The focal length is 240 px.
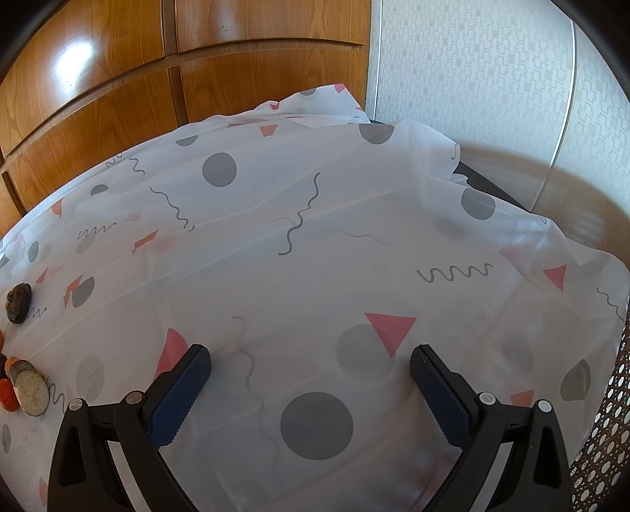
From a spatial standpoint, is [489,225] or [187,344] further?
[489,225]

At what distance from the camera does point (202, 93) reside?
0.947ft

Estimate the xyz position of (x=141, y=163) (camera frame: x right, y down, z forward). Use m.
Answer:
(-0.203, -0.134, 0.217)

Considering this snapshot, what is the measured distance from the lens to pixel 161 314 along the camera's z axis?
12.3 centimetres

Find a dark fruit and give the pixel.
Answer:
(19,302)

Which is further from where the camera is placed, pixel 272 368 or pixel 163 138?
pixel 163 138

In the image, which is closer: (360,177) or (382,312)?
(382,312)

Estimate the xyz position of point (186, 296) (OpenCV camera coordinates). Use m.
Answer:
(-0.074, 0.013, 0.131)

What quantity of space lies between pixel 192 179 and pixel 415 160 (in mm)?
194

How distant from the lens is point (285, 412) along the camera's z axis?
3.62 inches

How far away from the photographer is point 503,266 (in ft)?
0.47

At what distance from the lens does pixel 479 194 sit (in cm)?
15.5

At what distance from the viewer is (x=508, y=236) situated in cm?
15.2

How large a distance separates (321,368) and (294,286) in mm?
50

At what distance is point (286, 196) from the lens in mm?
189

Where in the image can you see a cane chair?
[606,453]

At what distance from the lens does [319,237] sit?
16.2 cm

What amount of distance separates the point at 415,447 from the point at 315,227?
146mm

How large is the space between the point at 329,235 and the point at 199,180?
124 millimetres
